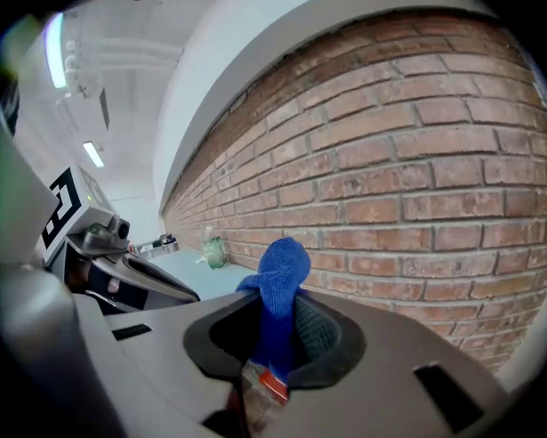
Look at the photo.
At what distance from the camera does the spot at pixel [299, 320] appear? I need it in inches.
3.2 inches.
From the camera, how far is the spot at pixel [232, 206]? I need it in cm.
58.8 centimetres.
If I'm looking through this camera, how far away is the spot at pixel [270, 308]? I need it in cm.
8.6 centimetres.
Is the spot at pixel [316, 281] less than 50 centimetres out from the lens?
Yep.
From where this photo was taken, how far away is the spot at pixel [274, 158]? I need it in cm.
39.4 centimetres.
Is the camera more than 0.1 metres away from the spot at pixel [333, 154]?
Yep.
